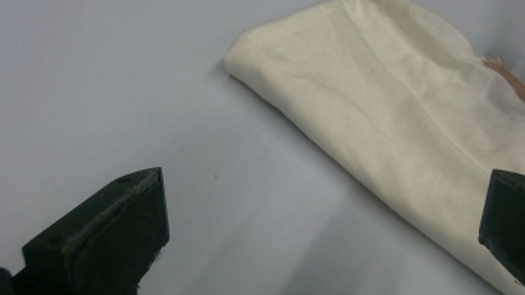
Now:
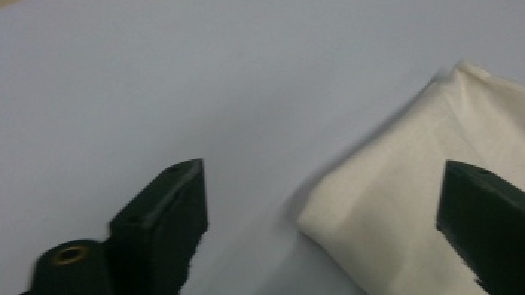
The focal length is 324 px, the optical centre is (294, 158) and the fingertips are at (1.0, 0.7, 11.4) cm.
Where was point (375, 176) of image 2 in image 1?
[282, 34]
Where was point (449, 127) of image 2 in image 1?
[340, 15]
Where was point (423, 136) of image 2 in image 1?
[318, 16]
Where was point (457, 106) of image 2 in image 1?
[351, 9]
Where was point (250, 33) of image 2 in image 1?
out of view
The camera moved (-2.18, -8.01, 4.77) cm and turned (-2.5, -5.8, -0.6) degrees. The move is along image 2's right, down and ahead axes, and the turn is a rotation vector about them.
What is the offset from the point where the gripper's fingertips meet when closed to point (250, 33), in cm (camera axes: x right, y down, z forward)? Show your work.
In image 1: out of view, so can't triangulate
Depth by eye ≈ 19.3 cm
Right of the camera = (x - centre x) × depth / focal length = (250 - 294) × 19.3 / 324 = -2.6 cm
Down from the camera = (y - centre y) × depth / focal length = (33 - 158) × 19.3 / 324 = -7.4 cm
Offset = (right, down, depth) - fingertips = (-2.6, -7.4, 19.3) - (1.0, 0.7, 11.4) = (-3.6, -8.1, 7.9) cm
Between the fingers? no
